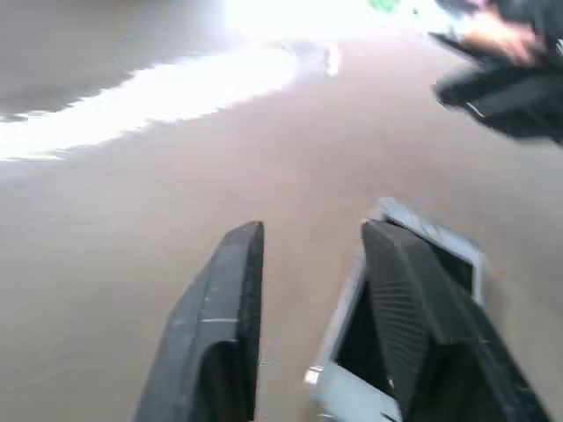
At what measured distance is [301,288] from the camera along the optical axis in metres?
0.147

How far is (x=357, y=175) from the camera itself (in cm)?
22.3

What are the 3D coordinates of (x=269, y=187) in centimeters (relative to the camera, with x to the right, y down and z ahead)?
(-0.7, -1.4, 19.1)

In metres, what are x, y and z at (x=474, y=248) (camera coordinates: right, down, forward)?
(0.112, 0.021, 0.200)

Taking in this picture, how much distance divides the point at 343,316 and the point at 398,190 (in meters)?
0.110

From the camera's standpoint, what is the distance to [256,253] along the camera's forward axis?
0.081 m

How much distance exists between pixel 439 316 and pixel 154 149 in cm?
16.8

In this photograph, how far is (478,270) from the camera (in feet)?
0.615

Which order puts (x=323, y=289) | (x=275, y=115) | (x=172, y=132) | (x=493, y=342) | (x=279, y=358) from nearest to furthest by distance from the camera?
1. (x=493, y=342)
2. (x=279, y=358)
3. (x=323, y=289)
4. (x=172, y=132)
5. (x=275, y=115)

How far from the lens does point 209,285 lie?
0.220ft

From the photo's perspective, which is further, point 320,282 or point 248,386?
point 320,282

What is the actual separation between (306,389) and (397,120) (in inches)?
9.98

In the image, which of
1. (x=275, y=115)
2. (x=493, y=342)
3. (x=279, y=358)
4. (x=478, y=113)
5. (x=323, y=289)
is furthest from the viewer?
(x=275, y=115)

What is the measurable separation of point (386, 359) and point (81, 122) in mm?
191

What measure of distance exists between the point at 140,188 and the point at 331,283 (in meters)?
0.100

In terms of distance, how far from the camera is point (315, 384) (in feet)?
0.393

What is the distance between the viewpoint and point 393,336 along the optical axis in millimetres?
74

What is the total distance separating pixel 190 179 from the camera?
17.9 cm

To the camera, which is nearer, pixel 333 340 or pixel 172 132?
pixel 333 340

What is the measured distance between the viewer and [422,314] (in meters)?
0.062

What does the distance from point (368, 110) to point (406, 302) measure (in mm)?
263

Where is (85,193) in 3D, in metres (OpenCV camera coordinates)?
(-0.088, -0.008, 0.153)

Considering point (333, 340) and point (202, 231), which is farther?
point (202, 231)
